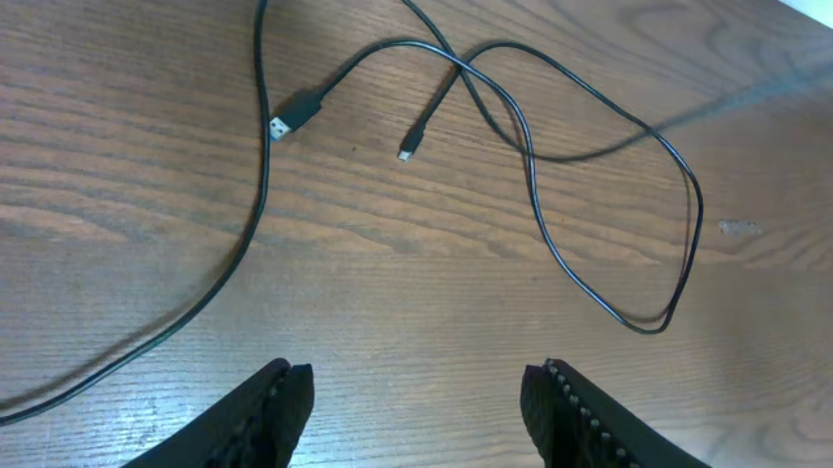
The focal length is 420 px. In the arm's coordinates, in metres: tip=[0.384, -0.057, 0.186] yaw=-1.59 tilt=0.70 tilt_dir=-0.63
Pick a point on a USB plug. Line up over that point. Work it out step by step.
USB plug: pixel (293, 118)
Spot straight below the gripper: (284, 313)
Error right in the picture ≈ -0.001 m
Error up in the picture ≈ 0.125 m
Picture right, in the arm's axes = (cos(yaw), sin(yaw)) = (cos(-1.59), sin(-1.59)) = (-0.019, -1.000)
Picture up, in the arm's axes = (-sin(yaw), cos(yaw)) = (1.000, -0.019)
Move = error right × picture right + error up × picture up = -0.001 × (-0.019, -1.000) + 0.125 × (1.000, -0.019) = (0.125, -0.001) m
Target = tip + move = (0.384, -0.057) + (0.125, -0.001) = (0.509, -0.058) m
Length of the move = √(0.125² + (-0.001)²) = 0.125 m
Lined up already (within 0.02 m)? 0.125 ≥ 0.02, so no
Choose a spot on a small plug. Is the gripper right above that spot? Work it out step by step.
Small plug: pixel (406, 151)
Spot straight below the gripper: (284, 313)
Error right in the picture ≈ 0.080 m
Error up in the picture ≈ 0.116 m
Picture right, in the arm's axes = (cos(yaw), sin(yaw)) = (cos(-1.59), sin(-1.59)) = (-0.019, -1.000)
Picture up, in the arm's axes = (-sin(yaw), cos(yaw)) = (1.000, -0.019)
Move = error right × picture right + error up × picture up = 0.080 × (-0.019, -1.000) + 0.116 × (1.000, -0.019) = (0.114, -0.082) m
Target = tip + move = (0.384, -0.057) + (0.114, -0.082) = (0.498, -0.139) m
Length of the move = √(0.114² + (-0.082)²) = 0.140 m
Lined up (within 0.02 m)? 0.140 ≥ 0.02, so no
